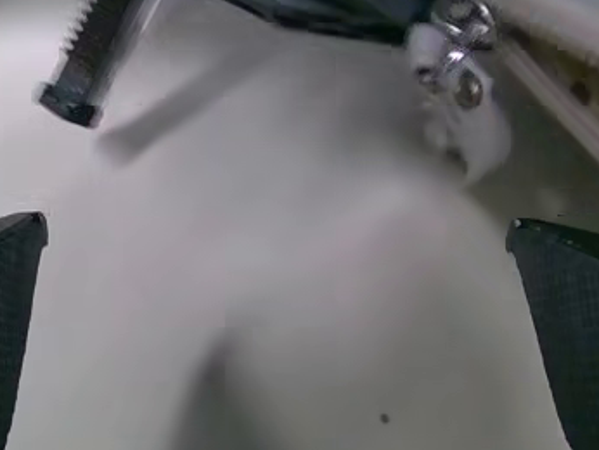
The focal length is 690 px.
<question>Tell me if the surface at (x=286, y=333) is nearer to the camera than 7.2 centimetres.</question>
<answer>No</answer>
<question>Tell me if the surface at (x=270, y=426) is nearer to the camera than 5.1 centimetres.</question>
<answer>No</answer>
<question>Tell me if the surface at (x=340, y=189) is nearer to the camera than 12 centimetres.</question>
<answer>No</answer>
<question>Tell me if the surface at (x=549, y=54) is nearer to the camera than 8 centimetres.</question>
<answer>No</answer>
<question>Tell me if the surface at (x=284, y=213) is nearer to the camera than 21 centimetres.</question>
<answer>Yes</answer>
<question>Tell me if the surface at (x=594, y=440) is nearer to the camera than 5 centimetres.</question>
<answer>No</answer>
